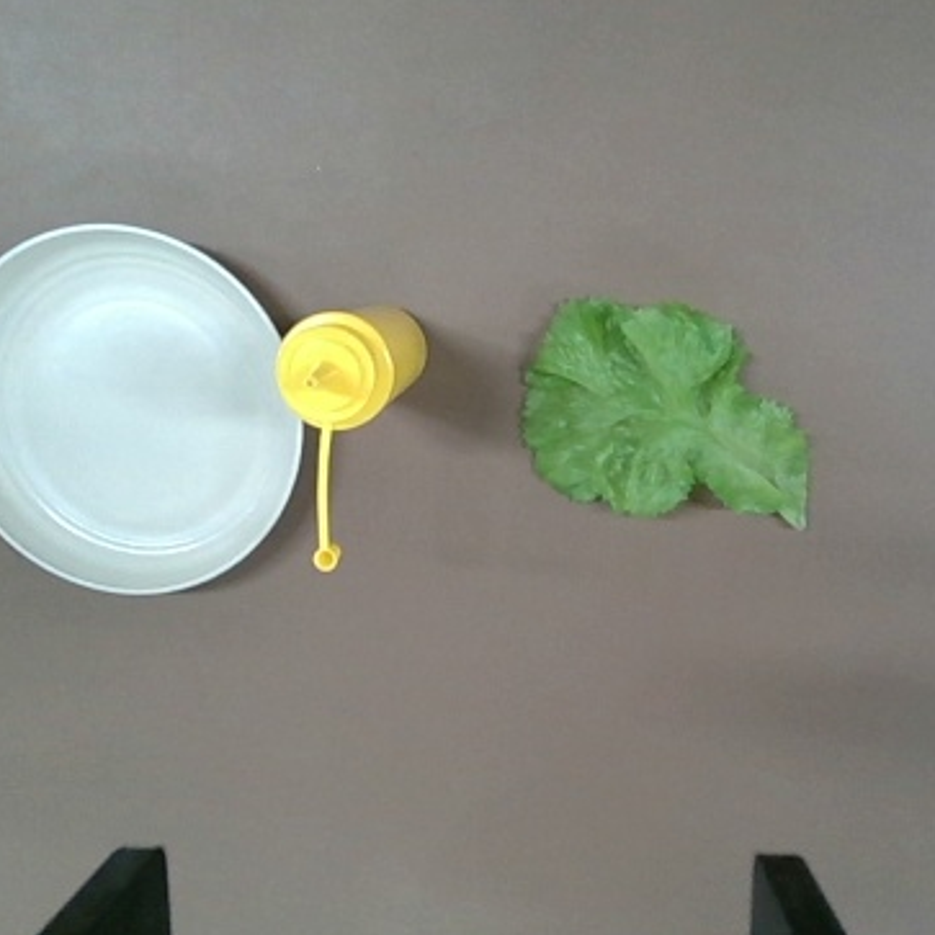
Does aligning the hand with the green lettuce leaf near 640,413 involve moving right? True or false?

True.

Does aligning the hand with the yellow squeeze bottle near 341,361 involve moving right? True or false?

False.

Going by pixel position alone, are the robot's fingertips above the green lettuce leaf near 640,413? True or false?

False.

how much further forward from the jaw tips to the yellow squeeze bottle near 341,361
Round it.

24 centimeters.

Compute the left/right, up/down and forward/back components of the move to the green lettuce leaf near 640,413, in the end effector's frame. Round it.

7 centimeters right / 7 centimeters up / 37 centimeters forward.

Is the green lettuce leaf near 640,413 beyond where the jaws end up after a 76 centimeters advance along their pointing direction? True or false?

False.

